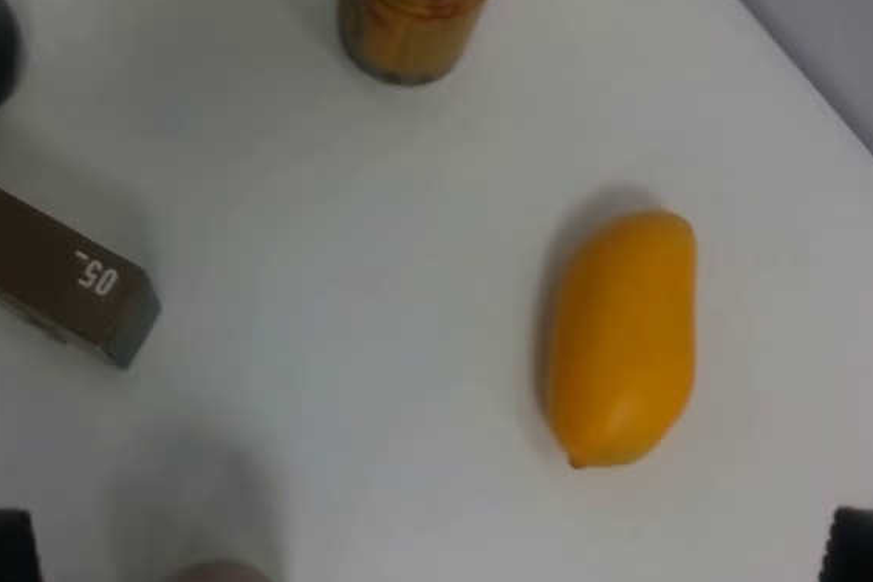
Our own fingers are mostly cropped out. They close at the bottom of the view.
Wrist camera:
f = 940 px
The gap between the jaw tips and the carton near (x=34, y=265) is about 28 centimeters.
